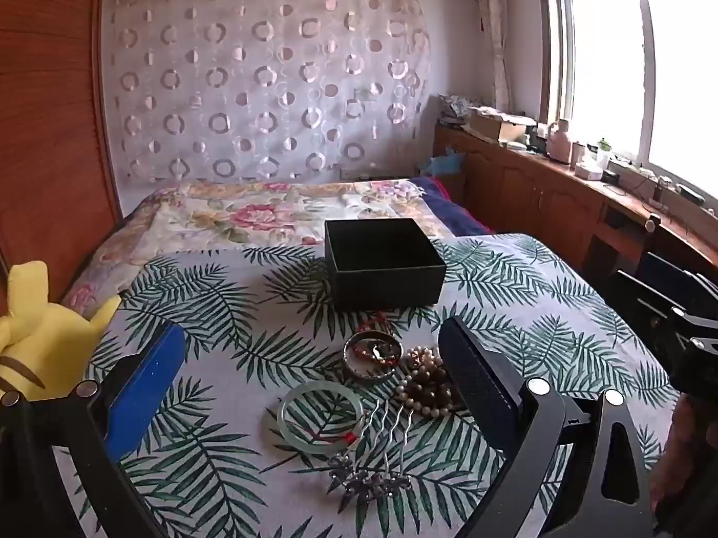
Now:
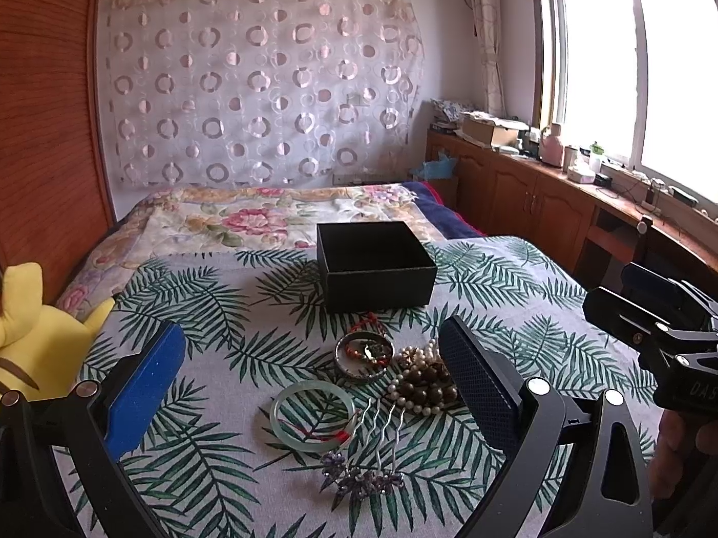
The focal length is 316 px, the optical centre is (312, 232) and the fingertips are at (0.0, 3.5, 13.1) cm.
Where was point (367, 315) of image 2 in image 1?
[375, 314]
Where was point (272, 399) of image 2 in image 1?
[280, 399]
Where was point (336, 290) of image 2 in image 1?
[344, 288]
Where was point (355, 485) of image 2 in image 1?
[362, 487]
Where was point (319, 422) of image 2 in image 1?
[327, 423]
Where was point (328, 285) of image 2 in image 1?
[336, 283]
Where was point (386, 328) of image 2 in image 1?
[395, 327]
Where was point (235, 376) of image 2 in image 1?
[242, 376]
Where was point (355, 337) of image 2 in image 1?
[363, 336]
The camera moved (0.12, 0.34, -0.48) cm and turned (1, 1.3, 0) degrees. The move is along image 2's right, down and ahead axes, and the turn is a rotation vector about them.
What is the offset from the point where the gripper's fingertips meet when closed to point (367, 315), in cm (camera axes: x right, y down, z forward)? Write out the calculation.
Match in image 1: (375, 314)
Lens distortion: small
Corrected for the turn = (375, 314) rotated by (-1, -1.3, 0) degrees = (368, 320)
Shift in y = 320 - 315 = 5 px, too small to triangulate
Estimated depth: about 33.9 cm
Right of the camera: about 6.1 cm
Down from the camera: about 9.2 cm
Offset = (right, down, depth) - fingertips = (6.1, 9.2, 33.9) - (0.0, 3.5, 13.1) = (6.1, 5.7, 20.8) cm
If I closed now, would that point be between the fingertips? no
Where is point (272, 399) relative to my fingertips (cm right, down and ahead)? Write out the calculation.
Match in image 1: (280, 399)
Lens distortion: too large to triangulate
Estimated depth: about 24.8 cm
Right of the camera: about -3.5 cm
Down from the camera: about 14.6 cm
Offset = (right, down, depth) - fingertips = (-3.5, 14.6, 24.8) - (0.0, 3.5, 13.1) = (-3.5, 11.1, 11.7) cm
If I closed now, would that point be between the fingertips? no
